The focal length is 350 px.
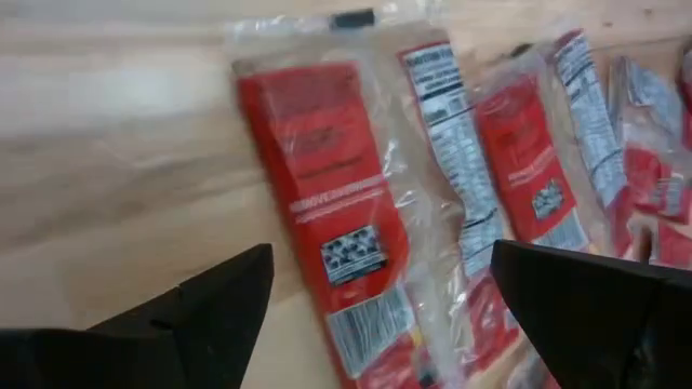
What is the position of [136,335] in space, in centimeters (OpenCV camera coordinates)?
(-3.5, 2.3, 5.7)

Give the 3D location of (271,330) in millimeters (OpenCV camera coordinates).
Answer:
(-24, 41, 109)

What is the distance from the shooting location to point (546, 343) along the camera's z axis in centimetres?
8.2

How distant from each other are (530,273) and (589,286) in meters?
0.02

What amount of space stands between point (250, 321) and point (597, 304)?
7.8 centimetres

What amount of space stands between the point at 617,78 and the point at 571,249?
0.520ft

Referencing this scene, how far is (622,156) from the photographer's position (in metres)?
0.29

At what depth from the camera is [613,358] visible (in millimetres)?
62

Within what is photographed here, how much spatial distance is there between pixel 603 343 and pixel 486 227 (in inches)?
4.51

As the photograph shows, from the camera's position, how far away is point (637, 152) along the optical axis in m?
0.32

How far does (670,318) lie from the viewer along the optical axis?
0.05 metres

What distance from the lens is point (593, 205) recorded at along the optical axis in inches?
10.15

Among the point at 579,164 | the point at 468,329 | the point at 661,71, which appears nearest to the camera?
the point at 468,329

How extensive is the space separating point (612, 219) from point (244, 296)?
12.19 inches

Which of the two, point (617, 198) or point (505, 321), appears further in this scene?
point (617, 198)

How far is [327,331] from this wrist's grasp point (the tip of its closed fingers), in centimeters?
3.5

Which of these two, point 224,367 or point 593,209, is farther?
point 593,209

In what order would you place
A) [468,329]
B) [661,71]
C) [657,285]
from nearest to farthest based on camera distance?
1. [657,285]
2. [468,329]
3. [661,71]

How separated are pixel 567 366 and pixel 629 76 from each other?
0.33 metres

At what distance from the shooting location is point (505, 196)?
0.610ft

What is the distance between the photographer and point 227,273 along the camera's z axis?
85 millimetres

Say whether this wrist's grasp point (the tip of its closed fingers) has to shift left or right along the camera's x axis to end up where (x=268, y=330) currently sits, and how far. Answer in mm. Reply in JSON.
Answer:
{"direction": "left", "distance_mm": 35}

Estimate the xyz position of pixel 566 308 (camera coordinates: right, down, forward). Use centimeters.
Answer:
(4.6, 2.3, 7.4)

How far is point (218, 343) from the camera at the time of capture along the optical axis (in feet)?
0.25

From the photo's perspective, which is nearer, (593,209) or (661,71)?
(593,209)

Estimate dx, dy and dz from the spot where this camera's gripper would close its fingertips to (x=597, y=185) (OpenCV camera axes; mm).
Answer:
(177, -29, 152)

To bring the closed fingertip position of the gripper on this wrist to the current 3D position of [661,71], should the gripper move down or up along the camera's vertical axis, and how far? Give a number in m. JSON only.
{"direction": "up", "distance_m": 0.150}
